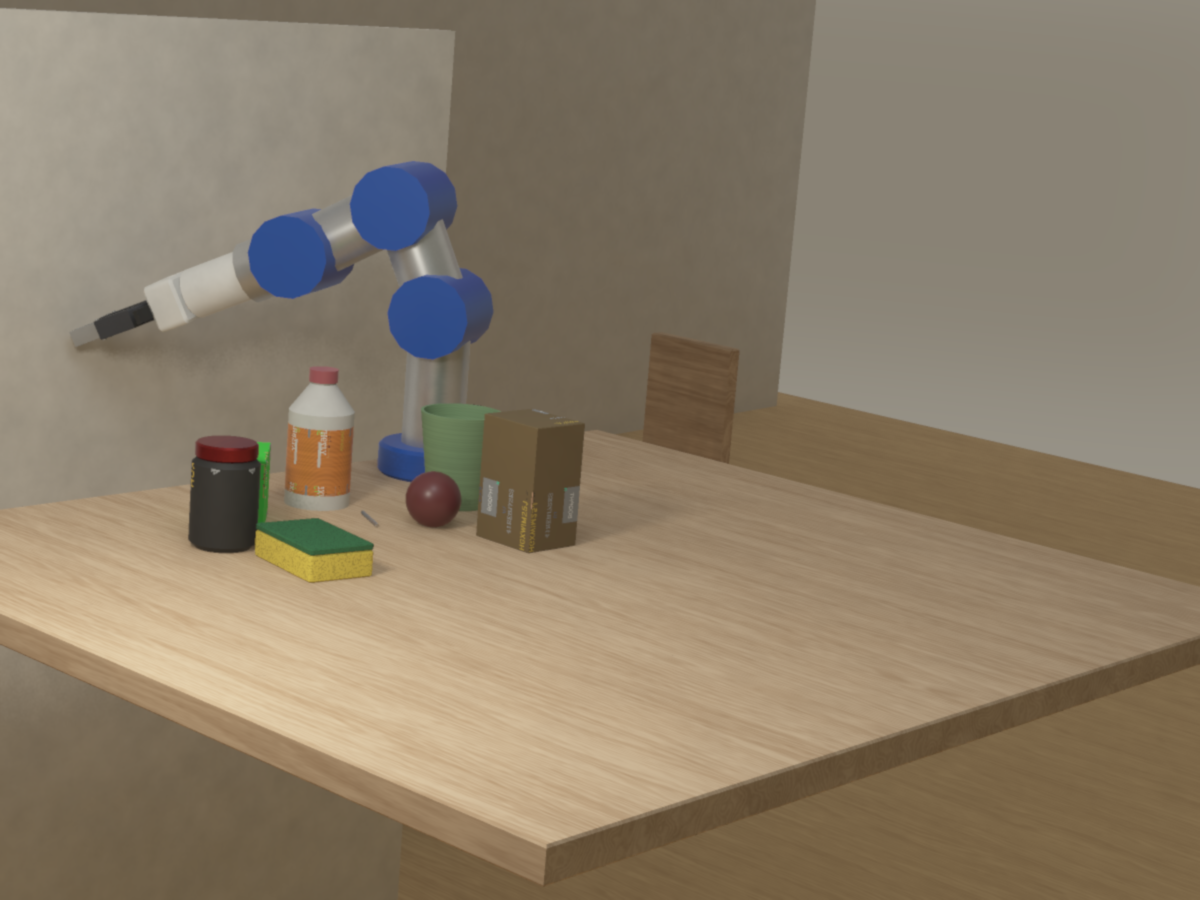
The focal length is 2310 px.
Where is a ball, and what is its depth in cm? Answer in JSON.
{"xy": [433, 499], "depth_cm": 230.6}
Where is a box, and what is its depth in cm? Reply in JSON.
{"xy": [530, 480], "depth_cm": 225.2}
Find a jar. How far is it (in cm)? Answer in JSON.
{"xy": [224, 494], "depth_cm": 215.5}
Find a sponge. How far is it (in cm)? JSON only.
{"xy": [314, 550], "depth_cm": 208.9}
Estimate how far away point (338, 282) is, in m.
2.587
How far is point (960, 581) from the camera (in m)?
2.294
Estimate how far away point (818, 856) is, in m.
3.627
